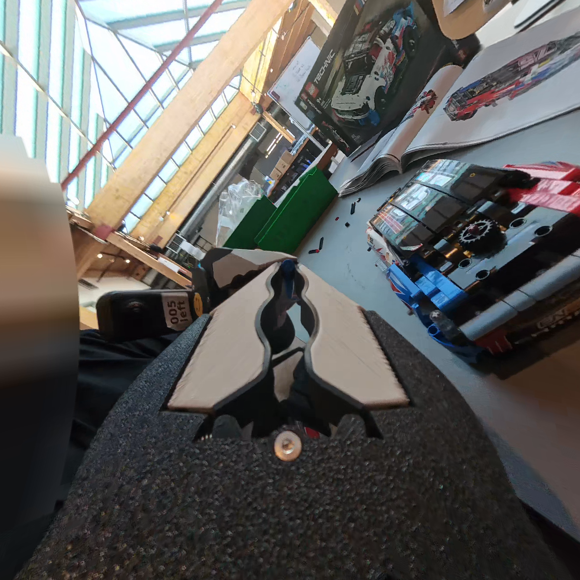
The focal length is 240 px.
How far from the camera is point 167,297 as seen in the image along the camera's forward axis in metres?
0.243

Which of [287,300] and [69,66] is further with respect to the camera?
[69,66]

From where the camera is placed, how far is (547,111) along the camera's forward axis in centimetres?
23.7

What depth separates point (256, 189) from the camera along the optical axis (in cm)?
95.3

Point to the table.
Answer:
(345, 266)

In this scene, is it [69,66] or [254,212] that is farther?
[69,66]

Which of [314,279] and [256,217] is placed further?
[256,217]

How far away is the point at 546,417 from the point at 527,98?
0.341 meters

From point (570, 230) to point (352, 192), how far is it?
526 mm

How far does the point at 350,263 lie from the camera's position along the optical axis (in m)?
0.394

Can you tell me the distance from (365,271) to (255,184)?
2.485 ft

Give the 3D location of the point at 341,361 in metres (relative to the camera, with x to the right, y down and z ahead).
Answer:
(0.016, 0.022, 0.076)

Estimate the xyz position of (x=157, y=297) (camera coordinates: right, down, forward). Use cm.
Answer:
(-12.8, 0.7, 23.5)

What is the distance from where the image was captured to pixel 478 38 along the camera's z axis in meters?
0.485

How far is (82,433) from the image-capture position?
0.252m

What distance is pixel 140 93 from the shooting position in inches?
186.69

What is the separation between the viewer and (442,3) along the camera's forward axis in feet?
1.310

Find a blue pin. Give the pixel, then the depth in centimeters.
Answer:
(288, 269), 13.9 centimeters

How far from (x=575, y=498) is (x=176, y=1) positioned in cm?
796.9
